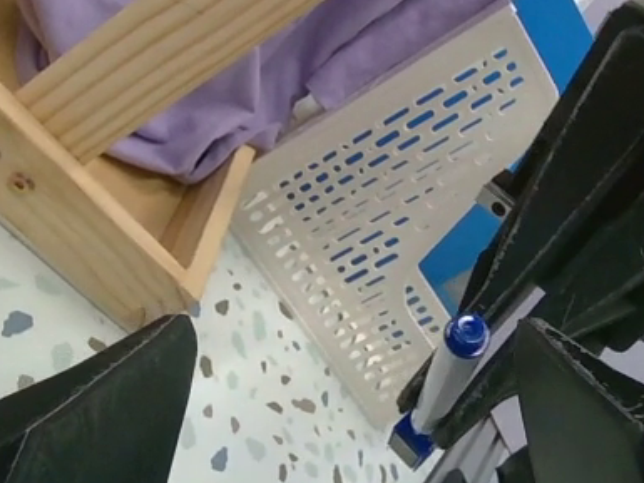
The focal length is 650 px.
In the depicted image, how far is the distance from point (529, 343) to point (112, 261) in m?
0.279

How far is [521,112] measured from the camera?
1.501 ft

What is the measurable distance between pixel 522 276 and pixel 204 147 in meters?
0.331

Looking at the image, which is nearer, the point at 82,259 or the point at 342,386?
the point at 82,259

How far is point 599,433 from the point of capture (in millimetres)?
89

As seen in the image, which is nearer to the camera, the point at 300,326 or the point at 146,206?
the point at 146,206

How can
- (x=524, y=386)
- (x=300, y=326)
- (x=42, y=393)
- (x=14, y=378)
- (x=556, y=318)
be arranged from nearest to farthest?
(x=42, y=393)
(x=524, y=386)
(x=556, y=318)
(x=14, y=378)
(x=300, y=326)

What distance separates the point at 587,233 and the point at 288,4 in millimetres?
177

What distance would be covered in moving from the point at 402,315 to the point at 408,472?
0.162m

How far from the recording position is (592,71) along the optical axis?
0.601 ft

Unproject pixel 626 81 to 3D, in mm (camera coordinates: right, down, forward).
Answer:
(83, -44, 169)

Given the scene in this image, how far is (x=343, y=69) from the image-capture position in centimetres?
55.3

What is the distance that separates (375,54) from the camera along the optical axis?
550mm

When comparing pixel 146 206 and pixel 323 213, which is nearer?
pixel 146 206

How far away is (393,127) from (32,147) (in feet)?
0.813

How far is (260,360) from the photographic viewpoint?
49.2 cm

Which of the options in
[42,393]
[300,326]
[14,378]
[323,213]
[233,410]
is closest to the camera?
[42,393]

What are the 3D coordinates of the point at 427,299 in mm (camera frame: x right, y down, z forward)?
(97, 53, 595)

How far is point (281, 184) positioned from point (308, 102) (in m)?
0.099

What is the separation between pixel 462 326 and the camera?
0.140 m

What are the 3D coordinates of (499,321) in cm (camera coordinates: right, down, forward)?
(5.1, 2.3, 18.2)

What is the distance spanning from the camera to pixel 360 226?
0.522 meters

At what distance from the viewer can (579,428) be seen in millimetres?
97
